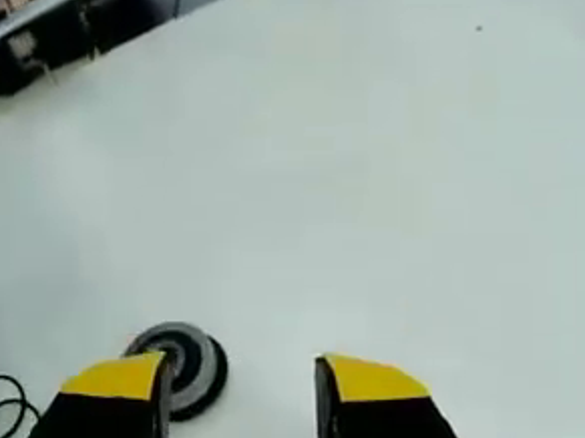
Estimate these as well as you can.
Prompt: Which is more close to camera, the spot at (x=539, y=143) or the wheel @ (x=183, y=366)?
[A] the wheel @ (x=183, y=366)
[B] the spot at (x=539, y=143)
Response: A

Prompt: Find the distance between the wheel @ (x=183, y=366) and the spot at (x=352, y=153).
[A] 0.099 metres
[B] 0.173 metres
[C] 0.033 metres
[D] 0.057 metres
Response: B

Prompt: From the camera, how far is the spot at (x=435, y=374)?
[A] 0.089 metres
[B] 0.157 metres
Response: B

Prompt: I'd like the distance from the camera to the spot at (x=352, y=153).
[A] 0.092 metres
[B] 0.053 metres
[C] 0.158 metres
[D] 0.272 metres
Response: D

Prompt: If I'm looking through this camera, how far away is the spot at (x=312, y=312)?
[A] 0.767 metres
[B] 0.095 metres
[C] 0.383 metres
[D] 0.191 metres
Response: D

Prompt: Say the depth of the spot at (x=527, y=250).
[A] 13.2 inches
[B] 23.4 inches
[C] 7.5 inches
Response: C

